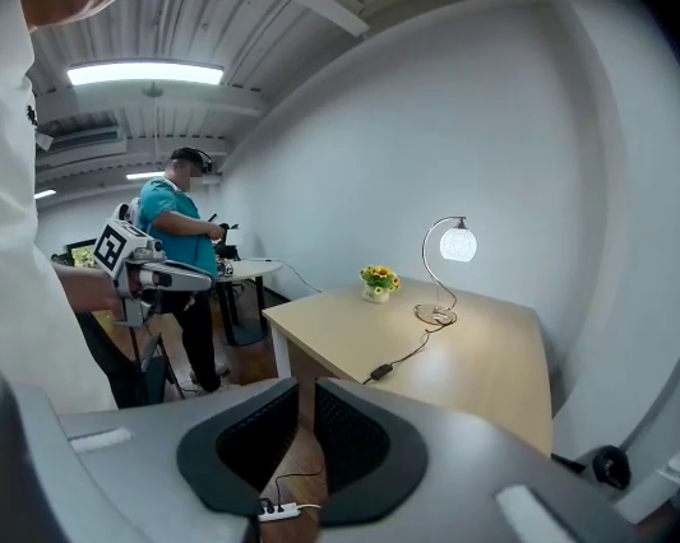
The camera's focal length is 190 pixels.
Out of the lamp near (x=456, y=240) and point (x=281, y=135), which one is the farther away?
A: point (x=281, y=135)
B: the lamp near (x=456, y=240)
A
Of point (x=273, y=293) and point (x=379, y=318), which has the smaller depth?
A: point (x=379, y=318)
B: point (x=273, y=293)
A
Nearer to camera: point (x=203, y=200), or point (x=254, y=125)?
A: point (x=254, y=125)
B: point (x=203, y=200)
A
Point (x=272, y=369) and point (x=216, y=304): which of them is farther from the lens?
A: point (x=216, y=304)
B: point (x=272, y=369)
A
